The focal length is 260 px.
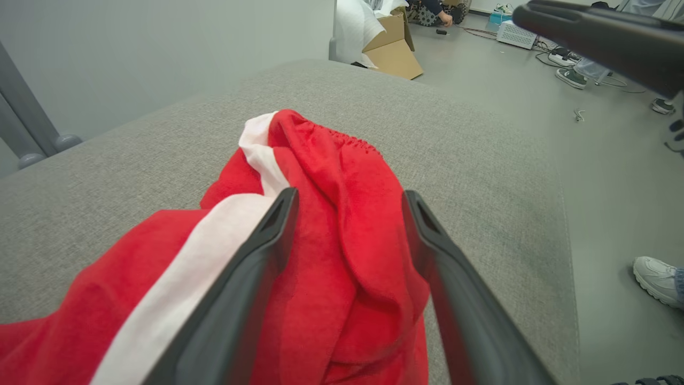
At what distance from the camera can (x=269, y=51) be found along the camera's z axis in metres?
0.745

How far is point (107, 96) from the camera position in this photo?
0.486 m

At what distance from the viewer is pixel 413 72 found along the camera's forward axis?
54.46 inches

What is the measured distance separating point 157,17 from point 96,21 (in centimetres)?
10.0

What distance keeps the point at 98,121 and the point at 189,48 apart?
23.7 centimetres

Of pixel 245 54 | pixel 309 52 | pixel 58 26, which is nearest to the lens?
pixel 58 26

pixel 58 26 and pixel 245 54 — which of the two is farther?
pixel 245 54

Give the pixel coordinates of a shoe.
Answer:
(659,280)

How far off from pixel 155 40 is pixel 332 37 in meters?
0.631

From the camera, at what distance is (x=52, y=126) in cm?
41.7

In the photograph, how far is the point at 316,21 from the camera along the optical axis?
85.9cm

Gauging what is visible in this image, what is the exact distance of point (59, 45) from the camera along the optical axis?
1.299 feet

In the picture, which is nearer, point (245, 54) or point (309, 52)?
point (245, 54)

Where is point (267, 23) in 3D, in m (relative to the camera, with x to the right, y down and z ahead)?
(-0.201, -0.440, 0.699)

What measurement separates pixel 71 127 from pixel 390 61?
1184mm

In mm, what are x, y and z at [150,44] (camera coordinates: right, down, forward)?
(-381, -281, 504)

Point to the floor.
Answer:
(614,176)

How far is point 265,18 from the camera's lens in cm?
68.7

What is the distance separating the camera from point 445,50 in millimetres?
1891
